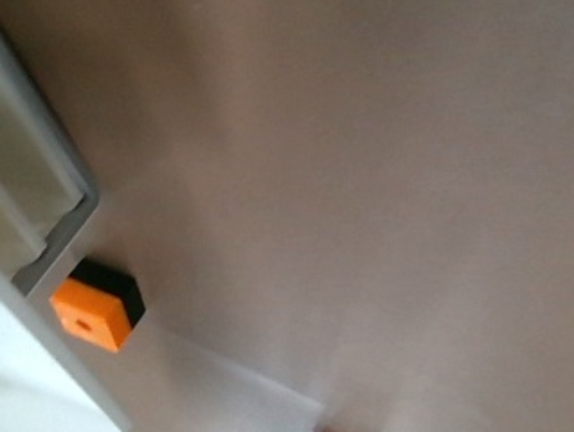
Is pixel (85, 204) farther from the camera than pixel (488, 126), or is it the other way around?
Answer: Pixel (85, 204) sits farther back.
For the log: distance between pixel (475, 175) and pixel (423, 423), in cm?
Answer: roughly 40 cm
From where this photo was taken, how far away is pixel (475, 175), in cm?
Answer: Pixel (475, 175) sits about 48 cm away.
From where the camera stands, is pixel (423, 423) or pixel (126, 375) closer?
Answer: That's pixel (423, 423).
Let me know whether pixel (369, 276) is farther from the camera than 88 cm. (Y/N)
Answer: N
